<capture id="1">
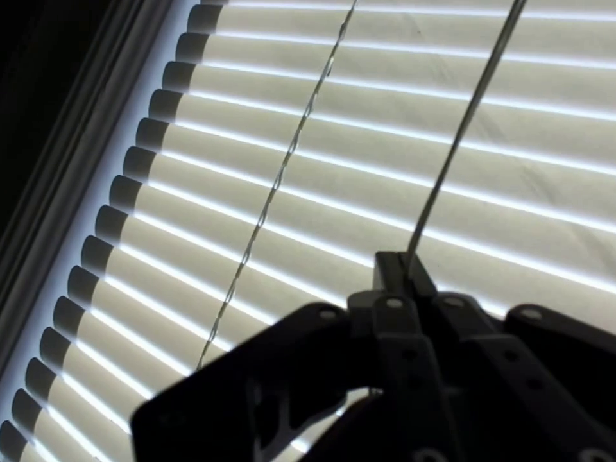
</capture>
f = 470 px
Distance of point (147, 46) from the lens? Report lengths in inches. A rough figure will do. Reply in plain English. From the lens, point (147, 46) is about 13 inches away.
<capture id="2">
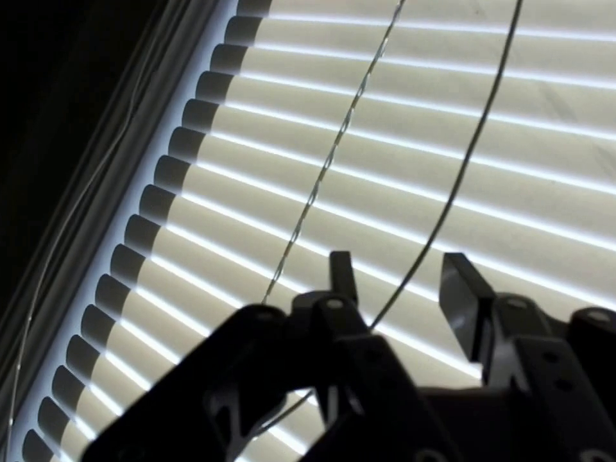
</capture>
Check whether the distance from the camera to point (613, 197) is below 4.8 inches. no
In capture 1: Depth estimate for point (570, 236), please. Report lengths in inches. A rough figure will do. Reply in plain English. Seen from the camera, point (570, 236) lies at a depth of 7 inches.
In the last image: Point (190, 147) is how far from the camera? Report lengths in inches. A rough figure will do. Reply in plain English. The camera depth at point (190, 147) is 12 inches.
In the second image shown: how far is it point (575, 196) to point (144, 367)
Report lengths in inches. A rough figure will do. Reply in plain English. In the real scene, point (575, 196) and point (144, 367) are separated by 10 inches, point to point.
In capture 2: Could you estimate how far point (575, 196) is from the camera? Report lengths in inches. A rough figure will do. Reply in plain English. The camera depth at point (575, 196) is 8 inches.
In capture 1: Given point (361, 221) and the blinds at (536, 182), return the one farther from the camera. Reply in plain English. Between point (361, 221) and the blinds at (536, 182), the one lying at greater depth is point (361, 221).
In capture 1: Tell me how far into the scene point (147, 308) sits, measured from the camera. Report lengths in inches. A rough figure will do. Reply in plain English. The estimated depth of point (147, 308) from the camera is 11 inches.
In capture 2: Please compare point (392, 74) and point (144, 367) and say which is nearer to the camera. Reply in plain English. The nearer to the camera, of point (392, 74) and point (144, 367), is point (392, 74).
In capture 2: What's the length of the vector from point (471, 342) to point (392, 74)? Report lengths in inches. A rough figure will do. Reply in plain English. From point (471, 342) to point (392, 74) it is 7 inches.
